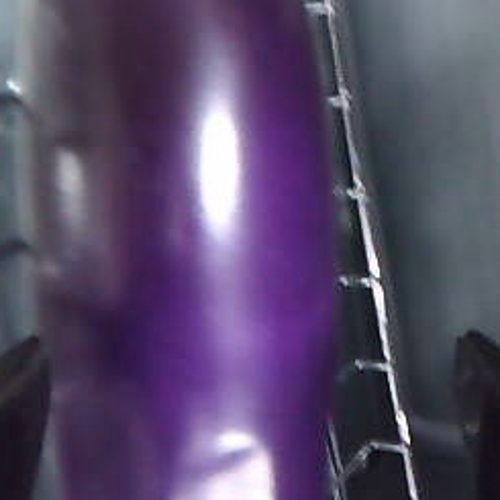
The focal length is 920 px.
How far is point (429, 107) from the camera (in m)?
0.286
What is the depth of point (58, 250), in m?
0.120
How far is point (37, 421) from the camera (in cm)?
11.4
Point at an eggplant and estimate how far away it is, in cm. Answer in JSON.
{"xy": [182, 247], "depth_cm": 11.0}
